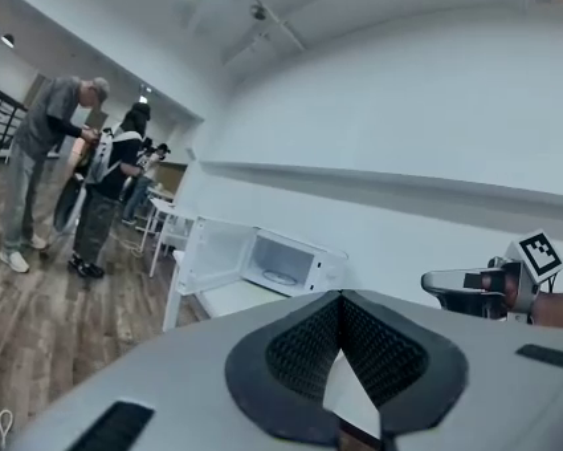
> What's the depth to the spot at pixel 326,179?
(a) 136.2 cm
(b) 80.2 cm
a
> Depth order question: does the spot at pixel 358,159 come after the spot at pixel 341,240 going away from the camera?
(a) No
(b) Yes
a
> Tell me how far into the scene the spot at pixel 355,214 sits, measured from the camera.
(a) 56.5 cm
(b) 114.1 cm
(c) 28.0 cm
b
